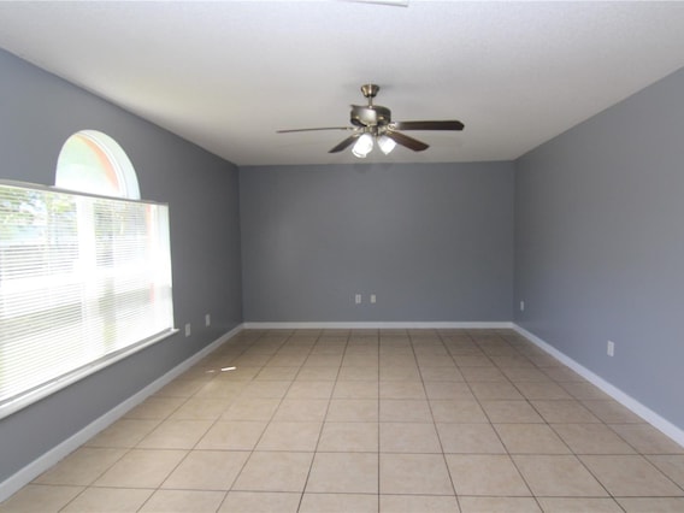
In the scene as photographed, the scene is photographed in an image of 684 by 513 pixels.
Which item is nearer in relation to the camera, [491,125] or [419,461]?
[419,461]

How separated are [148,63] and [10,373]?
1862mm

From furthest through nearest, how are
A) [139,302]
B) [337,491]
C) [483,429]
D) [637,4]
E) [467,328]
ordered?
1. [467,328]
2. [139,302]
3. [483,429]
4. [337,491]
5. [637,4]

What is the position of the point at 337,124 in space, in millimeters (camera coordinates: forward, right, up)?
(3336, -33, 1187)

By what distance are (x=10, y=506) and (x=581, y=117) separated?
15.2ft

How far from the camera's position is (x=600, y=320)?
307 cm

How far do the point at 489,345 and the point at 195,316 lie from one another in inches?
134

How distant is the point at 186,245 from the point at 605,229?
153 inches

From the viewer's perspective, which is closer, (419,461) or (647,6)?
(647,6)

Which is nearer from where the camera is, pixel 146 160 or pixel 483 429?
pixel 483 429

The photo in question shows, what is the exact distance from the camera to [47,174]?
227 cm

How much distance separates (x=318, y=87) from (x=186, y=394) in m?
2.72

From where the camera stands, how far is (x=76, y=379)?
2.44 m

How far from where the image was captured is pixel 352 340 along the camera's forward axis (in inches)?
188

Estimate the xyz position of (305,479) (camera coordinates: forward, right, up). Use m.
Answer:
(2.08, -0.20, -1.25)

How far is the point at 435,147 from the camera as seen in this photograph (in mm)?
4194

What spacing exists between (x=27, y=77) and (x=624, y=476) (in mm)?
4017

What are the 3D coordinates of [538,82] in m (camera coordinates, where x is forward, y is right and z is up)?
(2.38, 1.30, 1.14)

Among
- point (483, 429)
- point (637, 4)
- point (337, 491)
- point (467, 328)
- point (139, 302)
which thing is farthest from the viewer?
point (467, 328)

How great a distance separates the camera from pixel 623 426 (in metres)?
2.49

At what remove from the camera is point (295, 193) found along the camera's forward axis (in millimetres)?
5277

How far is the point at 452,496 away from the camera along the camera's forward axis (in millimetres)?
1898

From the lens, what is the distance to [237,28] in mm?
1789
